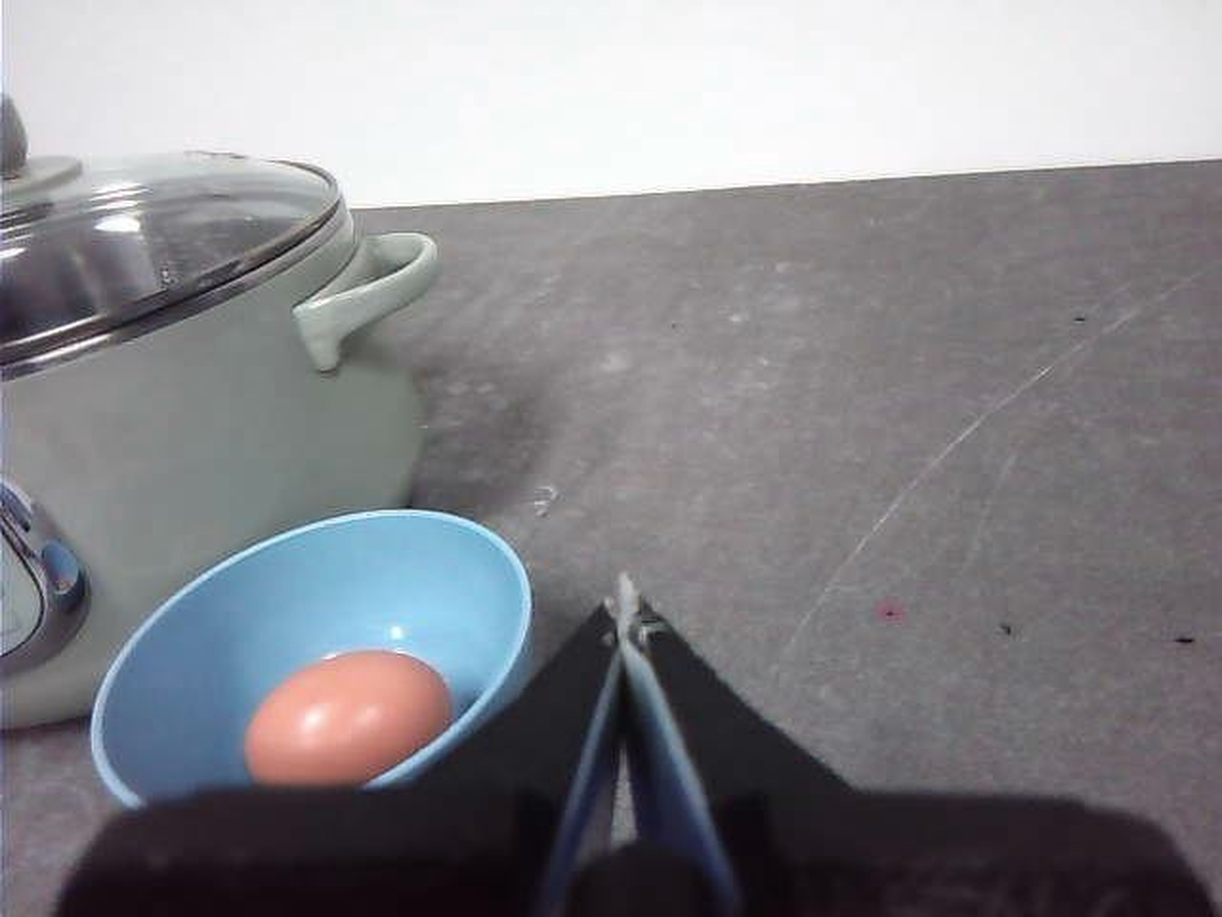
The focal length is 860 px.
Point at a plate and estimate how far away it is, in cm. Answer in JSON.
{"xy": [230, 633], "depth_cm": 27.5}
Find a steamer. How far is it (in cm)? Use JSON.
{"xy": [189, 421], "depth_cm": 26.6}
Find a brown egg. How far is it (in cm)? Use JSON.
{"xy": [346, 719], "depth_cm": 24.3}
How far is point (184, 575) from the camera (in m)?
0.28
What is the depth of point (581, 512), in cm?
37.8
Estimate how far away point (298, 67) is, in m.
0.77
